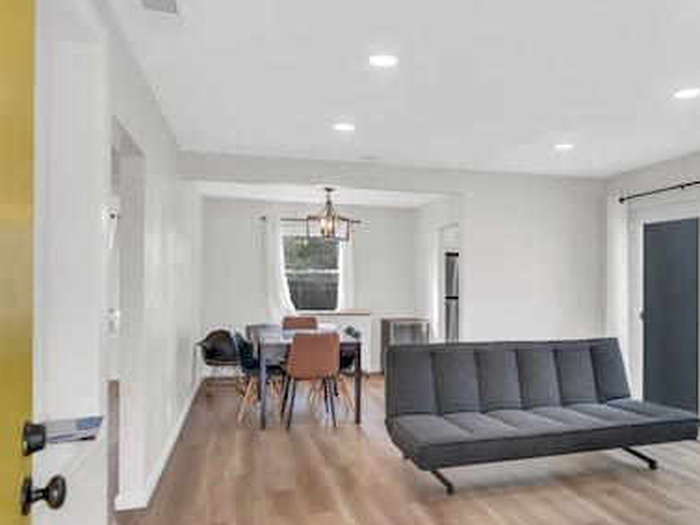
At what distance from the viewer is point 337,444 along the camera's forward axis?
4.48 meters

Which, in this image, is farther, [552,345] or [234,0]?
[552,345]

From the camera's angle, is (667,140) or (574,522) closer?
(574,522)

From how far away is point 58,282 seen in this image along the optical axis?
6.89 ft

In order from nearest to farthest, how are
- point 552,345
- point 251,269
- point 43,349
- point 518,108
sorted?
point 43,349
point 518,108
point 552,345
point 251,269

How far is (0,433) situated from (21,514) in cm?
21

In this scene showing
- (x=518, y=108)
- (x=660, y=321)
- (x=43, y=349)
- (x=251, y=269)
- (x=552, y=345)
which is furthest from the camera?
(x=251, y=269)

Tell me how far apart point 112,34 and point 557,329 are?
463cm

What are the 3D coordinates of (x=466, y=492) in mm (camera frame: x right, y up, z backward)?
(739, -1446, -3361)

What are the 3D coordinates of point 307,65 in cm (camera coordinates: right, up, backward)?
(-21, 102, -299)

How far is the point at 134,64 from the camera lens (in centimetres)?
301

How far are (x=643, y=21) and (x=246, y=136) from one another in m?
2.98

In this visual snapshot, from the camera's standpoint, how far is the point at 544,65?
9.25ft

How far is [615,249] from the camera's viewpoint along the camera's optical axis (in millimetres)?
5252

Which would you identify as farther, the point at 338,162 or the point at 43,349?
the point at 338,162

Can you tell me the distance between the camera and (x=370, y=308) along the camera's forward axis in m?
8.17

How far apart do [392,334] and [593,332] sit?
3061 mm

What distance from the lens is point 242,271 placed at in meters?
7.79

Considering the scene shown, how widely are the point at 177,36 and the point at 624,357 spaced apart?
15.6 feet

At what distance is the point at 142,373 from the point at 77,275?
1356 millimetres

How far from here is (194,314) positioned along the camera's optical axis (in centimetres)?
677

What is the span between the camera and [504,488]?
3.40 metres

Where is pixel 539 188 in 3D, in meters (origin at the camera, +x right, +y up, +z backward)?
(1.95, 0.75, -5.54)
